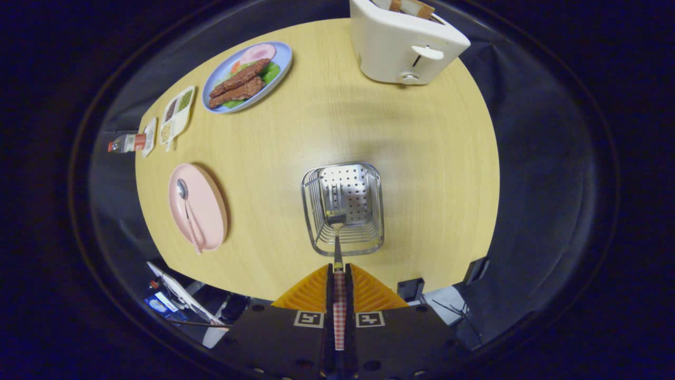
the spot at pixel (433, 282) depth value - 11.6 in
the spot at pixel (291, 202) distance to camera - 10.6 in
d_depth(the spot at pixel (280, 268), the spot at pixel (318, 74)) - 3.4 in
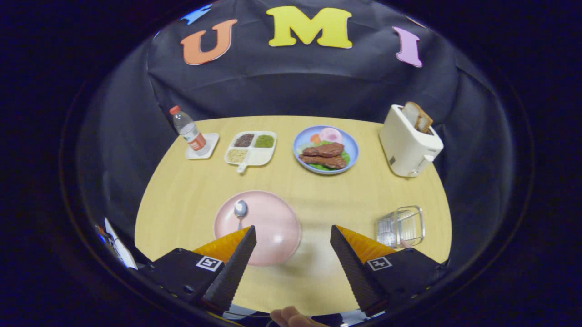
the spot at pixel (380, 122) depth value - 26.2 in
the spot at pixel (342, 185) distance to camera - 14.8 in
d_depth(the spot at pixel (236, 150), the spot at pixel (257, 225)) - 5.5 in
